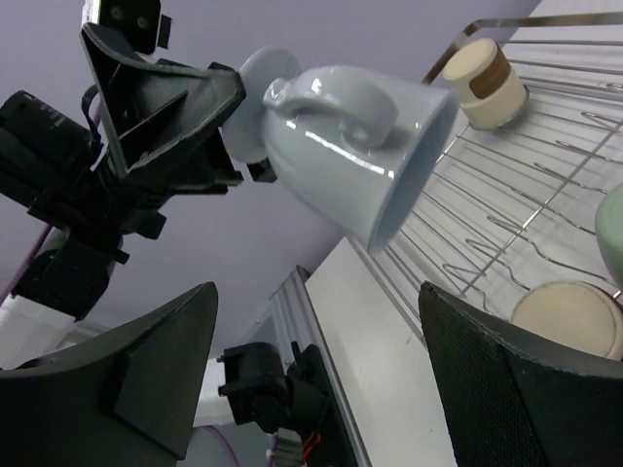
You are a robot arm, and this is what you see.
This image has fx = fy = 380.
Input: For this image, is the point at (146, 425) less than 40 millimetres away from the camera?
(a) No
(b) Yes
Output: a
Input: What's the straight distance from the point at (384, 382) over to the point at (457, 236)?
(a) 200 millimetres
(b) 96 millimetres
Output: a
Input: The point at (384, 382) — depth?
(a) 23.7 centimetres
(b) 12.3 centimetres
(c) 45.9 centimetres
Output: c
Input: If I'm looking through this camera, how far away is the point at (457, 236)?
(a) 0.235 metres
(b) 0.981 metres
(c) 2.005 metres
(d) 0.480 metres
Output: d
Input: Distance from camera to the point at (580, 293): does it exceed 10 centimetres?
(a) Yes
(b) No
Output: a
